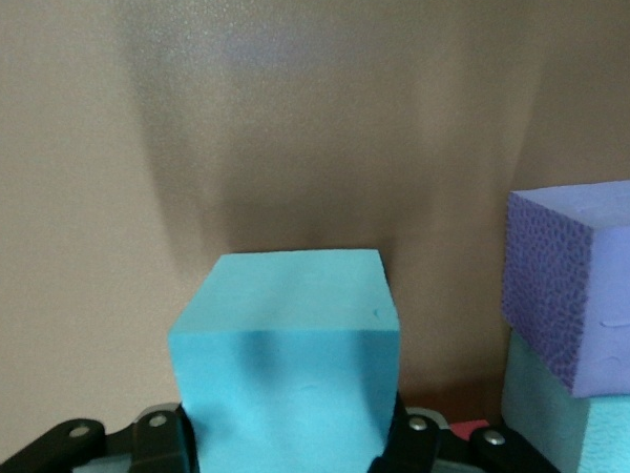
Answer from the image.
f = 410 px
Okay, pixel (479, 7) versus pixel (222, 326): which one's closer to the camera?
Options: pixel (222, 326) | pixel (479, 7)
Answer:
pixel (222, 326)
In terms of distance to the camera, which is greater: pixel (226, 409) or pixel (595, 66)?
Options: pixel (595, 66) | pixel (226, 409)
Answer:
pixel (595, 66)
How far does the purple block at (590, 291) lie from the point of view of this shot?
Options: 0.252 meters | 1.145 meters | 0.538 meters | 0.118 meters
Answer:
0.118 meters
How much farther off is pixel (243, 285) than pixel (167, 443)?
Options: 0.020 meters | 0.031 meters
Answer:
0.031 meters
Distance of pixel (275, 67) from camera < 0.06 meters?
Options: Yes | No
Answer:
No
